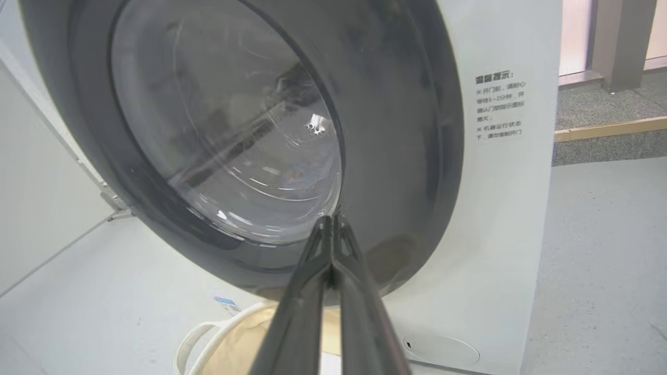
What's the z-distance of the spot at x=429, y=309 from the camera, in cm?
32.8 cm, roughly.

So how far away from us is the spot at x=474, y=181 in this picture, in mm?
That's 207 mm.

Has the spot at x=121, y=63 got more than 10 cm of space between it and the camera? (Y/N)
Y

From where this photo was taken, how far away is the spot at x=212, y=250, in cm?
Depth: 39.5 cm.

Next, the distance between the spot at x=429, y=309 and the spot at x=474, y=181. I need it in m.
Best guess: 0.203 m.

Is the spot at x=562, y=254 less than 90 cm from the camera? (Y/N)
Y

